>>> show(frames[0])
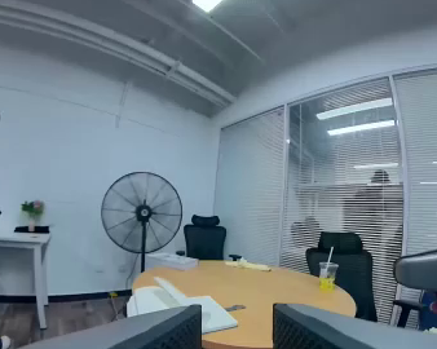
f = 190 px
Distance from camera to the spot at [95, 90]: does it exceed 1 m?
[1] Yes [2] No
[1]
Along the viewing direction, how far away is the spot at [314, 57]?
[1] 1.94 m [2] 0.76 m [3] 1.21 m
[1]
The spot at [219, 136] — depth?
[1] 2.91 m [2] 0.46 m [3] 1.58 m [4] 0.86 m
[1]
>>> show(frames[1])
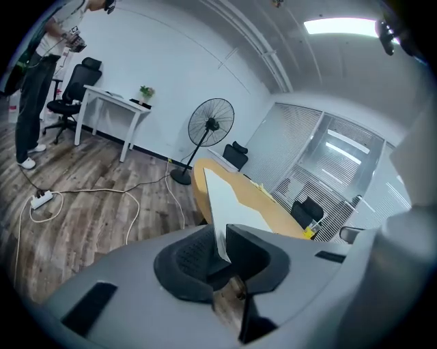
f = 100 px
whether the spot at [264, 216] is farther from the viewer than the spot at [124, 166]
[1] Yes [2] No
[2]
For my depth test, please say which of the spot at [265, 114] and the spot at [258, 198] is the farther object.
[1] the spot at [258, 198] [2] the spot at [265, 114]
[2]
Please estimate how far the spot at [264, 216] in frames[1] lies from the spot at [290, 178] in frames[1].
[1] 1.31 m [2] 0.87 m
[1]
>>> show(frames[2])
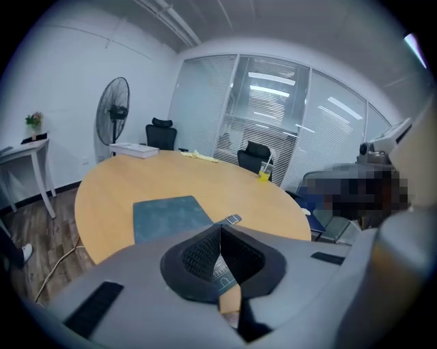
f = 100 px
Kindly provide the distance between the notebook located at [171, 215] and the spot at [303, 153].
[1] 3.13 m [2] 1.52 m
[2]
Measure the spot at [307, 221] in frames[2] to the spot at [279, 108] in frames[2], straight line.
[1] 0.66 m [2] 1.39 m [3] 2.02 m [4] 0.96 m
[2]
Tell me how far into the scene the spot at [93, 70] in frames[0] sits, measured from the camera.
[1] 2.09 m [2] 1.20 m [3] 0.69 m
[1]
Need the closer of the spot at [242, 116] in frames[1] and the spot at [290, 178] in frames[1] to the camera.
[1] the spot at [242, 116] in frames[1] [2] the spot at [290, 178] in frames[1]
[2]
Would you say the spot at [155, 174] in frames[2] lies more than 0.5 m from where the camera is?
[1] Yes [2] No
[2]
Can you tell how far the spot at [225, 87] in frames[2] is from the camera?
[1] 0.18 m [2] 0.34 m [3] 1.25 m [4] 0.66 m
[3]
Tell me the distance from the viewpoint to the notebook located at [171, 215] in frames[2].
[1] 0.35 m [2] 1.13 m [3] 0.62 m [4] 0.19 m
[4]
